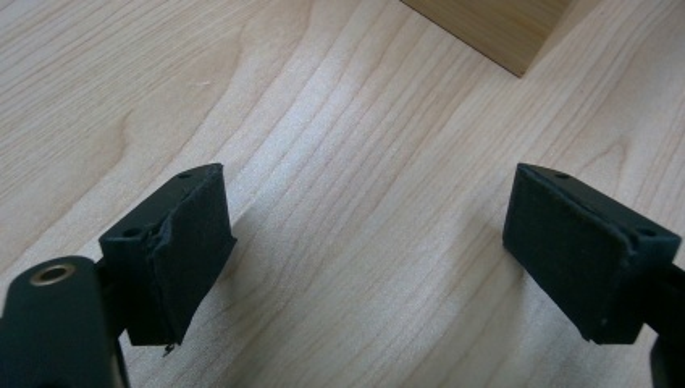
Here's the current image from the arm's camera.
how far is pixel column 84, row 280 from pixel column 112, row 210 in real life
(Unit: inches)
2.3
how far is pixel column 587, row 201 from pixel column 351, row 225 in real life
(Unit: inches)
2.3
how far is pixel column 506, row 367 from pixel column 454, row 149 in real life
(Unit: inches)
2.5
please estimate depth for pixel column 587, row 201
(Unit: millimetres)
62
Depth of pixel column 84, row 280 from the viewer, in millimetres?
54
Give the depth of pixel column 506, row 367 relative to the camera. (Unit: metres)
0.087
